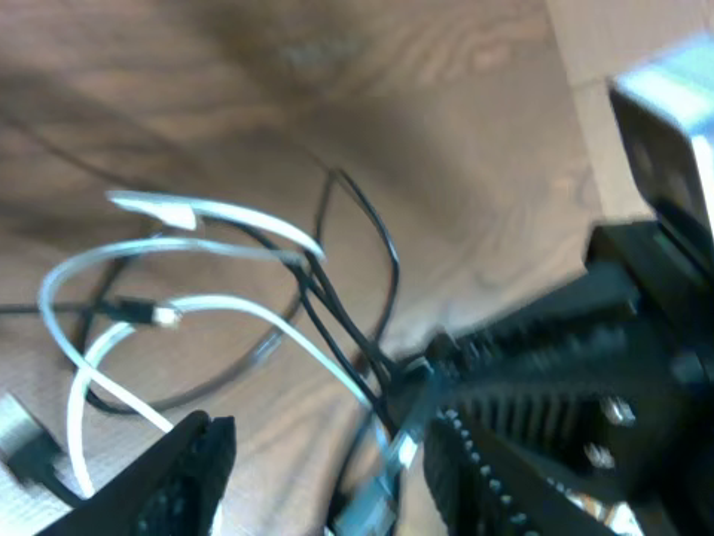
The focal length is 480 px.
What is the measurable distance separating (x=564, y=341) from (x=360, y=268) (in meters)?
0.227

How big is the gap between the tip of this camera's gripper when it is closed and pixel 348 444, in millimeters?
249

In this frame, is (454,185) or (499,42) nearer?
(454,185)

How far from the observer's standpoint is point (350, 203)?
0.356 meters

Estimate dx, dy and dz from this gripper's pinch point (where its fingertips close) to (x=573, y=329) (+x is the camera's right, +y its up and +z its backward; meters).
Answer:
(0.070, 0.015, -0.052)

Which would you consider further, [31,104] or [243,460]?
[243,460]

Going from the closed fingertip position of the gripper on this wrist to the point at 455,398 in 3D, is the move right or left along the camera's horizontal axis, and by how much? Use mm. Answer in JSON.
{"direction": "right", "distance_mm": 34}

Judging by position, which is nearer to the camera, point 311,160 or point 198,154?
point 198,154

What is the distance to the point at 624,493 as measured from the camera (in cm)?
14.4

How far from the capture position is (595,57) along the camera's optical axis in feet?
2.324

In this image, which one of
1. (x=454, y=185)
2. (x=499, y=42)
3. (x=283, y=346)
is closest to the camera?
(x=283, y=346)

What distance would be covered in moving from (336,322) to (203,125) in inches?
6.01

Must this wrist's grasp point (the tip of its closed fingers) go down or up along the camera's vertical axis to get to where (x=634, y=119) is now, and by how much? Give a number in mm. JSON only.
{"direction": "up", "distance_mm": 71}

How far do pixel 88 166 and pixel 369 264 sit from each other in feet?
0.660

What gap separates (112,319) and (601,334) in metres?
0.207

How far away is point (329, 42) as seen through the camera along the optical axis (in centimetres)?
35.9

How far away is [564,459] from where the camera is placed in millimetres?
149

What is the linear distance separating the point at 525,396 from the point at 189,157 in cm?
21.5

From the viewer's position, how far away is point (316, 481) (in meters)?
0.305

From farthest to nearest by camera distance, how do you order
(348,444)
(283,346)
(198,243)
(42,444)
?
(348,444) → (283,346) → (198,243) → (42,444)

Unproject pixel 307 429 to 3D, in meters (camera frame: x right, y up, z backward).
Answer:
(-0.032, -0.102, -0.304)

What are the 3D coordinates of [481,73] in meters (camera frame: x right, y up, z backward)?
(0.133, 0.210, -0.528)

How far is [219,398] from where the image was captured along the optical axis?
263 millimetres

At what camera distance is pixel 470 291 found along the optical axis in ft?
1.519

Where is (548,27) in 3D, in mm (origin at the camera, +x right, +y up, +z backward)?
(269, 340, -693)

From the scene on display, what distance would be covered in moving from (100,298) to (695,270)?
0.236m

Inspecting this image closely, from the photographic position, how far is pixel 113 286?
0.228 meters
